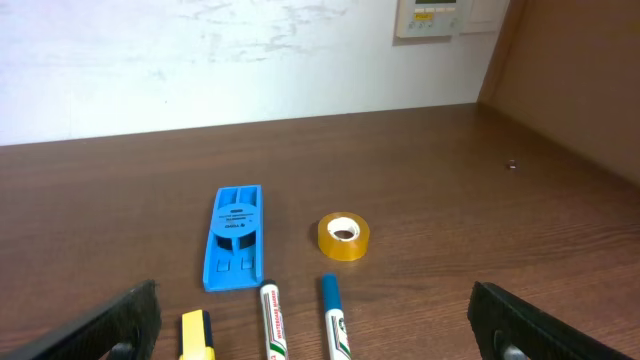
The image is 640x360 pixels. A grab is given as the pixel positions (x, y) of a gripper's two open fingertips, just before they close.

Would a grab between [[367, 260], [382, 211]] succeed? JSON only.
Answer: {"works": false, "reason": "slips"}

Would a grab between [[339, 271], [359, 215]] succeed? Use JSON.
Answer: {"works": true}

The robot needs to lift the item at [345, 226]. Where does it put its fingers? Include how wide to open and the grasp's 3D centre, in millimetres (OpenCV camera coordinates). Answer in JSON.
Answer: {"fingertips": [[309, 235], [378, 241]], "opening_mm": 74, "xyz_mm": [28, 64, 350]}

